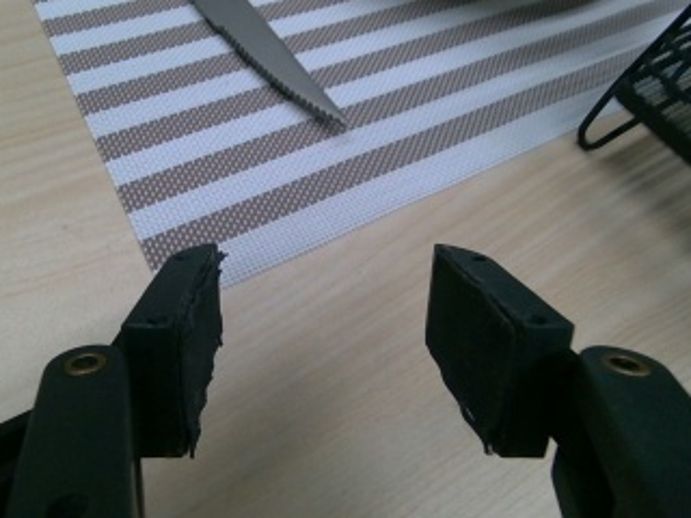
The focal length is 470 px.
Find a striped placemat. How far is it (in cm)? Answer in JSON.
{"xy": [432, 139], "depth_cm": 18.0}
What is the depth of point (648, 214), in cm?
17.4
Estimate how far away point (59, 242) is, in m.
0.145
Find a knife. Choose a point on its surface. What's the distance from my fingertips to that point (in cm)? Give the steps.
Where the fingertips would meet: at (327, 290), depth ~ 11.4 cm
Knife: at (273, 65), depth ~ 18.5 cm
Ahead = object depth - fingertip depth = 18.5 - 11.4 = 7.1 cm
Right of the fingertips ~ -1.5 cm
Down from the fingertips ~ -8.4 cm
Total distance = sqrt(ahead**2 + right**2 + down**2) = sqrt(7.1**2 + (-1.5)**2 + (-8.4)**2) = 11.1 cm
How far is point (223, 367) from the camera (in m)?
0.132
